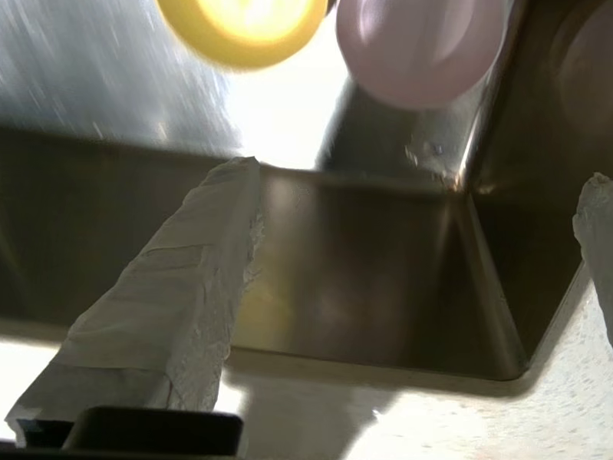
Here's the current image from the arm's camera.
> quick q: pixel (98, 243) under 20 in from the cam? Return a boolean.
True
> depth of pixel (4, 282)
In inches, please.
14.0 in.
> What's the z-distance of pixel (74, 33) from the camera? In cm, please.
43.3 cm.
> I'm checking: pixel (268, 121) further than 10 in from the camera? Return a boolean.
True
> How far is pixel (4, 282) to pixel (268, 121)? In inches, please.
9.2 in.
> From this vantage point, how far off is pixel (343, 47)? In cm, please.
38.1 cm.
